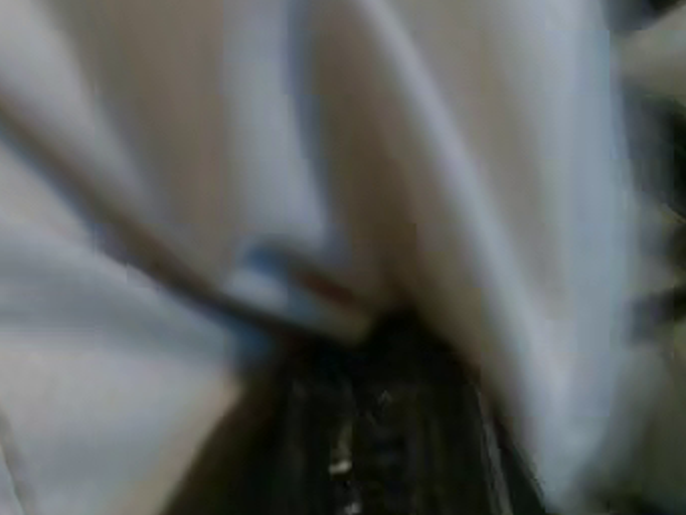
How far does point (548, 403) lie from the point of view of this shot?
0.082 meters
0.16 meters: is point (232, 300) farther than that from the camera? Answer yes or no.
no
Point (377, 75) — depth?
0.068 meters
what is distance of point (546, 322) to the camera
0.084 meters
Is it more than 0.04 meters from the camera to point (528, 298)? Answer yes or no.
yes
